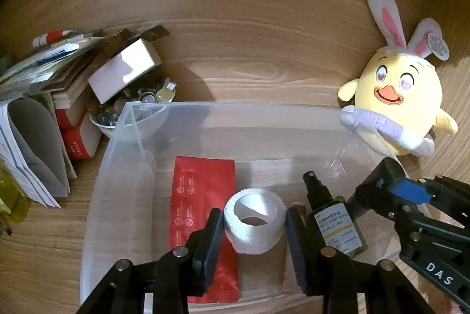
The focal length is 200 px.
<question>How much distance separates the camera from the white tape roll? No need to be exact.</question>
<answer>129 millimetres</answer>
<question>In this image, is the white tape roll narrower than 20 millimetres? (Y/N)</question>
<answer>N</answer>
<question>I'd like to know the distance between the red packet at column 204, row 185 and the white tape roll at column 258, row 203. No need to be exact.</question>
<answer>60 millimetres</answer>
